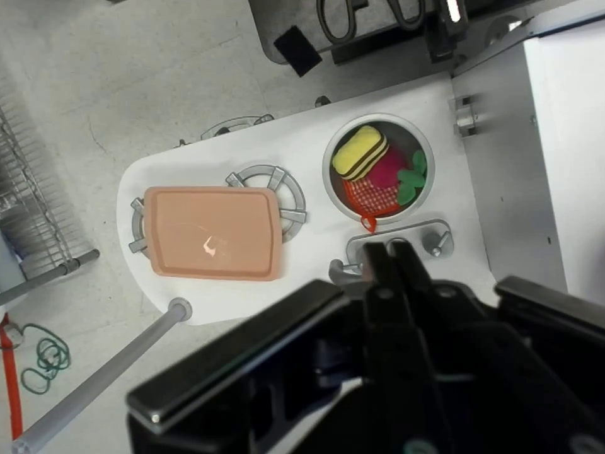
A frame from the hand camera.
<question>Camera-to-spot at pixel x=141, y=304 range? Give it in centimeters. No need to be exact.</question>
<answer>139 cm.</answer>
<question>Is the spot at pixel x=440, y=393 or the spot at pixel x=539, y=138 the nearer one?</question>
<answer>The spot at pixel x=440, y=393.</answer>
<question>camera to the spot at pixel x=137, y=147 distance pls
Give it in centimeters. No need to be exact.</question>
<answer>126 cm.</answer>
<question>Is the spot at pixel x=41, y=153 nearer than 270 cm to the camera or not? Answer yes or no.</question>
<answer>Yes.</answer>
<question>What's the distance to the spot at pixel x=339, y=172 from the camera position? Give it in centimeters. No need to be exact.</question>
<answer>70 cm.</answer>
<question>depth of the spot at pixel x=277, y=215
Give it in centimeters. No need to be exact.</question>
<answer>72 cm.</answer>
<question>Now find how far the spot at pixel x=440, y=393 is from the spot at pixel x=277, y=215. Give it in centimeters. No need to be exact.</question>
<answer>64 cm.</answer>
